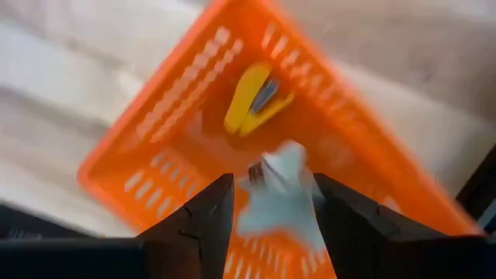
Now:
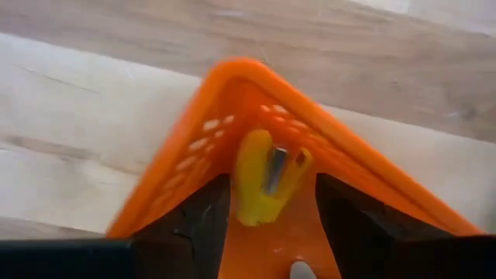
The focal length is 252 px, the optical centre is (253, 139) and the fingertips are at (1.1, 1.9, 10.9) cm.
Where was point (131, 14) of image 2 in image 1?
out of view
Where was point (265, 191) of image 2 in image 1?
[252, 111]
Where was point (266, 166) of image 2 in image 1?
[258, 94]
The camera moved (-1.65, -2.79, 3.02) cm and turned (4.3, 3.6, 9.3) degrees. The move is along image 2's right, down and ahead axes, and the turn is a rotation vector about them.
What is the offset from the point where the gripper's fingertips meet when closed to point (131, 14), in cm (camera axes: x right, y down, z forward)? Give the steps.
In image 1: out of view, so can't triangulate
Depth by eye ≈ 10.4 cm
Right of the camera = (x − centre x) × depth / focal length = (131 − 253) × 10.4 / 252 = -5.0 cm
Down from the camera = (y − centre y) × depth / focal length = (14 − 139) × 10.4 / 252 = -5.2 cm
Offset = (right, down, depth) − fingertips = (-5.0, -5.2, 10.4) − (1.1, 1.9, 10.9) = (-6.1, -7.1, -0.5) cm
If I closed now, would that point be between the fingertips? no
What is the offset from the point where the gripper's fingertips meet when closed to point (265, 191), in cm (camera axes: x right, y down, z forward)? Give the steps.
In image 1: (252, 111)
Lens distortion: small
Corrected for the turn = (252, 111) rotated by (-4.3, -3.6, -9.3) degrees = (233, 132)
Disparity in y = 132 − 191 = -59 px
Pixels from centre = 132 − 139 = -7 px
Depth = (focal length × move down − pixels from centre × move ahead) / disparity = (252 × (-2.79) − (-7) × 3.02) / (-59) = (-703.08 − (-21.14)) / (-59) = -681.94 / (-59) = 11.6 cm
Right of the camera = (x − centre x) × depth / focal length = (265 − 253) × 11.6 / 252 = 0.6 cm
Down from the camera = (y − centre y) × depth / focal length = (191 − 139) × 11.6 / 252 = 2.4 cm
Offset = (right, down, depth) − fingertips = (0.6, 2.4, 11.6) − (1.1, 1.9, 10.9) = (-0.5, 0.5, 0.7) cm
If I closed now, would that point be between the fingertips? yes
